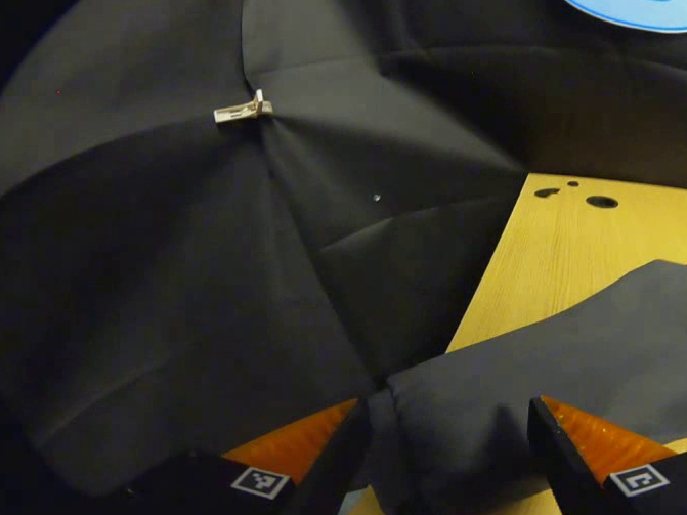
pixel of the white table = not found
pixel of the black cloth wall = (x=201, y=242)
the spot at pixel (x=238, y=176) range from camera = 48 centimeters
